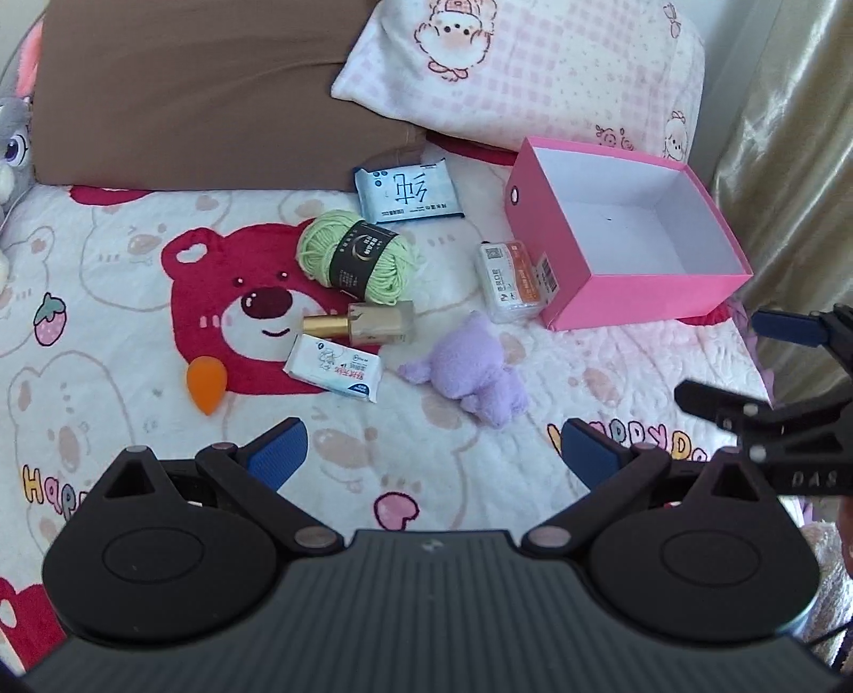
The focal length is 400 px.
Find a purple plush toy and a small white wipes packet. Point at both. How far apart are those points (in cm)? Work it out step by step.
Purple plush toy: at (466, 369), depth ≈ 35.7 cm
Small white wipes packet: at (333, 367), depth ≈ 35.8 cm
Gap in the image plane ≈ 12.2 cm
Depth gap = 35.8 - 35.7 = 0.1 cm
Total distance = sqrt(gap in the image plane^2 + depth gap^2) = sqrt(12.2^2 + 0.1^2) = 12.2 cm
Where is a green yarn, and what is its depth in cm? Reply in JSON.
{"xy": [321, 236], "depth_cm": 36.9}
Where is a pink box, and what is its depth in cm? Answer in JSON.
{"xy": [626, 239], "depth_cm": 51.7}
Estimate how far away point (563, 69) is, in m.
0.465
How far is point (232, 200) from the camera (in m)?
0.439
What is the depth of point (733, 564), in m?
0.042
